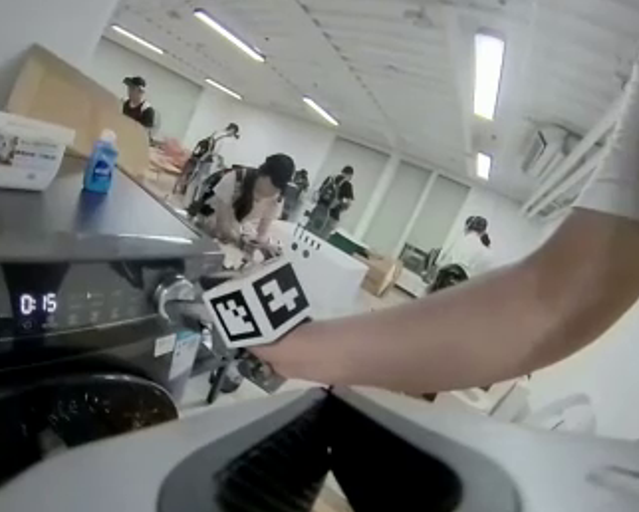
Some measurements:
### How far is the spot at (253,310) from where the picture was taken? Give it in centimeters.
26.8

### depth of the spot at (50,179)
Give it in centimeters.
37.0

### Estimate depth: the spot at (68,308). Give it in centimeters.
28.2

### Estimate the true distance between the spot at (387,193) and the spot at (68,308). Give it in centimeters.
487.4

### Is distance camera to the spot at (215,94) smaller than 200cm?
Nope

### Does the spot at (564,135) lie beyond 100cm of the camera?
Yep

